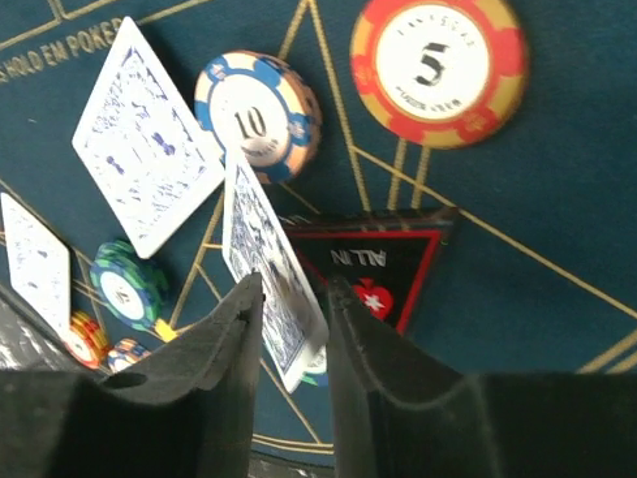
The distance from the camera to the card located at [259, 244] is sixteen centimetres.
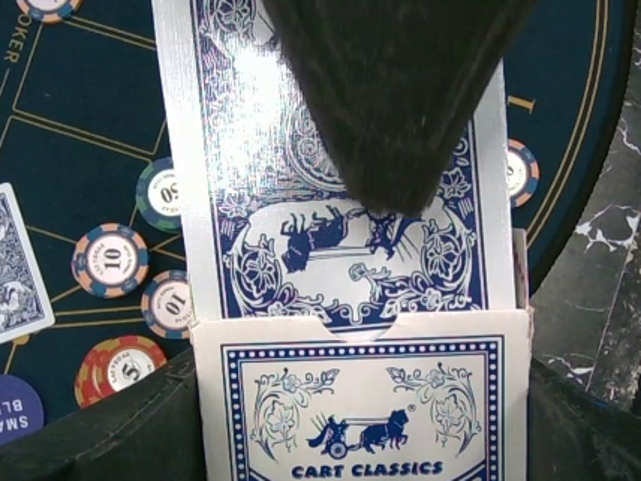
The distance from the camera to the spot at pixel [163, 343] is thirty-four centimetres.
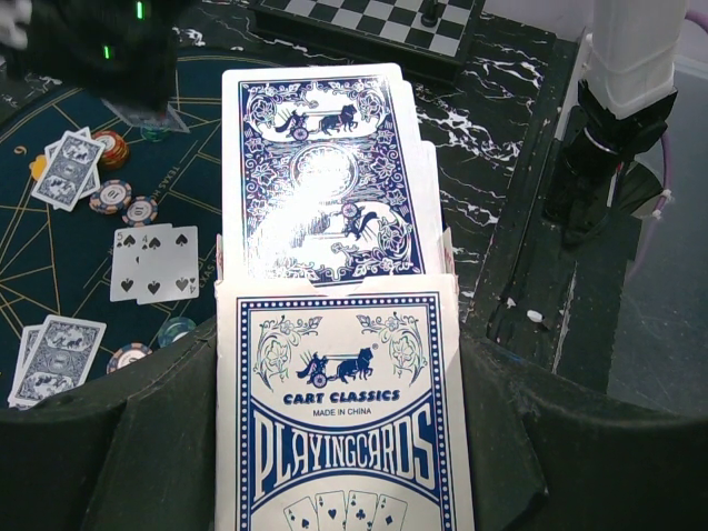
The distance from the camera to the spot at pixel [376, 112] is fifteen centimetres.
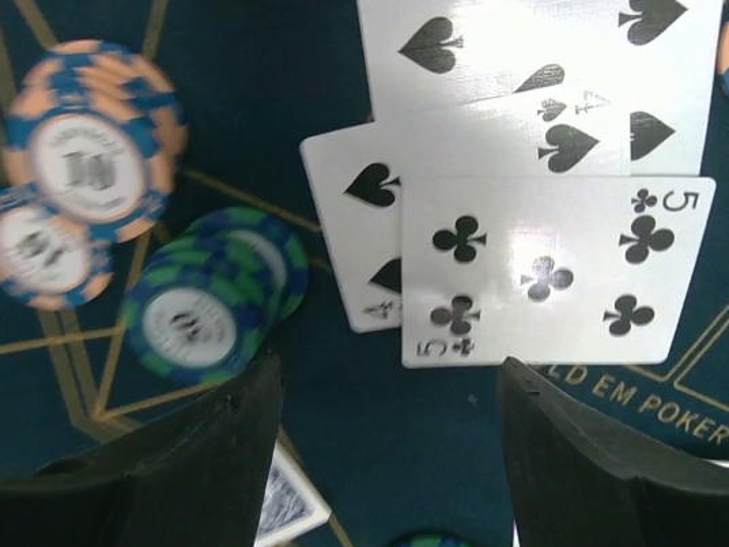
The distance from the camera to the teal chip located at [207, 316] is sixteen centimetres.
